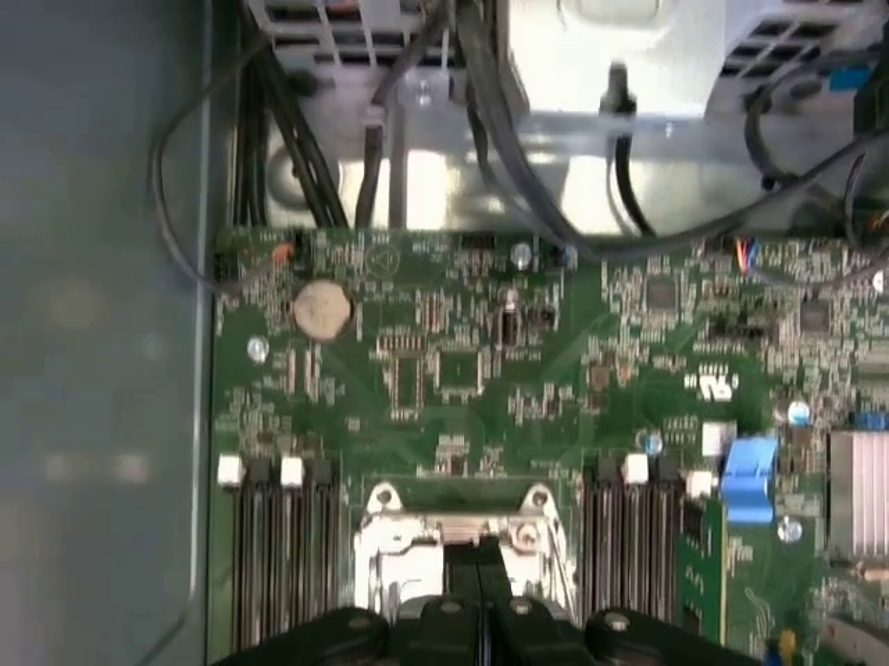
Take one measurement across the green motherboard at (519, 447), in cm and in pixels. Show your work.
True size: about 22.5 cm
Opposite edges: (213, 444), (830, 452)
Size in the image = sqrt((830 - 213)^2 + (452 - 444)^2) = 617 px
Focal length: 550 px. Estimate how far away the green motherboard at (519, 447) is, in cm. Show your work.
Distance from the camera = focal length * true size / size in the image = 550 * 22.5 / 617 = 20.1 cm
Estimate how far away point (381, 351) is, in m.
0.20
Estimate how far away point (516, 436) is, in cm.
19.9
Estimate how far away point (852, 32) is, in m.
0.18
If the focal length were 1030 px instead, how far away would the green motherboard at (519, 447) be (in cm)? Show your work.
Distance from the camera = focal length * true size / size in the image = 1030 * 22.5 / 617 = 37.6 cm
